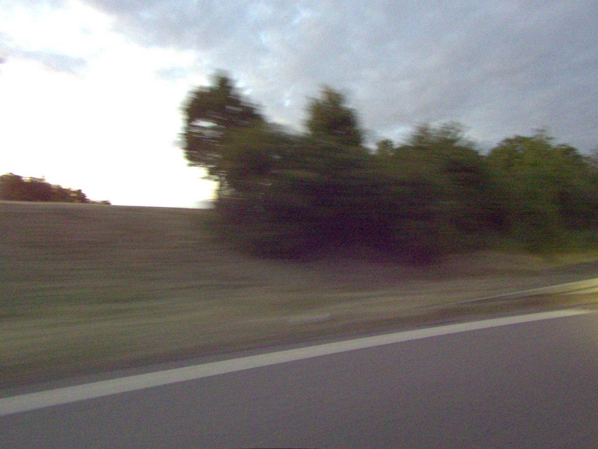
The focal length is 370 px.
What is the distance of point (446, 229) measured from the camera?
12.2 m

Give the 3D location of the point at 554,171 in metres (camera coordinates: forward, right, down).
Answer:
(22.93, 15.23, -3.04)

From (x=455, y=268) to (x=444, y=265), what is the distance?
35 centimetres

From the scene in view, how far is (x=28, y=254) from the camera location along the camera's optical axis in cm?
723

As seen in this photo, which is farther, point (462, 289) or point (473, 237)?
point (473, 237)

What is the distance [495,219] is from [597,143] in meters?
18.4

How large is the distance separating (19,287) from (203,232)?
481cm

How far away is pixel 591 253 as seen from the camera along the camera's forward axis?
56.6 feet

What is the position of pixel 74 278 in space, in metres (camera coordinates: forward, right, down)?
(6.89, -4.35, 1.00)

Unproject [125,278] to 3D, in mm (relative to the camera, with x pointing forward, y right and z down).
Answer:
(7344, -3552, 1067)

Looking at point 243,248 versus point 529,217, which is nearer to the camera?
point 243,248

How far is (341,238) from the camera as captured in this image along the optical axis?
11.8 meters

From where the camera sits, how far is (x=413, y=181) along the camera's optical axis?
12.0 meters

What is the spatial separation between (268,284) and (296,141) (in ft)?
14.4

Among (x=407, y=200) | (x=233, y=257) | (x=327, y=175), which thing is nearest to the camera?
(x=233, y=257)

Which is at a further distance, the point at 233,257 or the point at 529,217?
the point at 529,217

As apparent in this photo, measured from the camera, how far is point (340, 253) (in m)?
11.1

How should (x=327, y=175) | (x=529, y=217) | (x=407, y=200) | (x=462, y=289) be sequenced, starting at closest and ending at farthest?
1. (x=462, y=289)
2. (x=327, y=175)
3. (x=407, y=200)
4. (x=529, y=217)

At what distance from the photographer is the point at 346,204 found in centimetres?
1061

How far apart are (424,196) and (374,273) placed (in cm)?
294

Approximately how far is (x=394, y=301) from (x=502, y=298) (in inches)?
84.2

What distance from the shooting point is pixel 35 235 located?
315 inches

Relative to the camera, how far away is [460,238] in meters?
14.0
